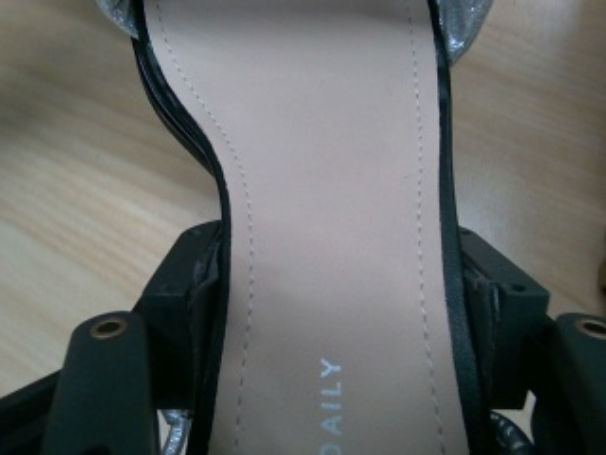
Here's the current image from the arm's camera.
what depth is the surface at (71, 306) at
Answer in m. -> 0.180
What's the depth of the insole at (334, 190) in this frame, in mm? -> 80
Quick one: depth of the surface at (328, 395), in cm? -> 6.5
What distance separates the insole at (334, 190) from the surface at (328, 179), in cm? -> 0.3
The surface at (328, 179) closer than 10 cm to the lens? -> yes
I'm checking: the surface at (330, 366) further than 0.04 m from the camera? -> yes
